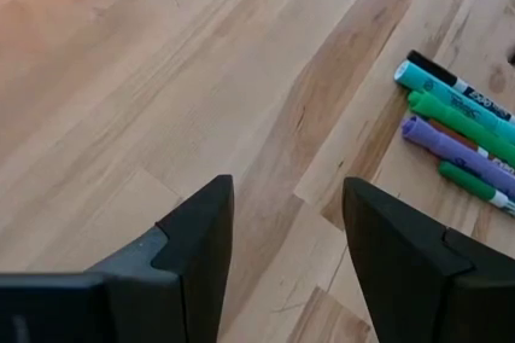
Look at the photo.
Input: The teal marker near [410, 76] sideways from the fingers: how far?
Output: right 11.2 centimeters
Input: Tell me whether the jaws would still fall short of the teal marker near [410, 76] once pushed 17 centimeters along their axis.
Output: yes
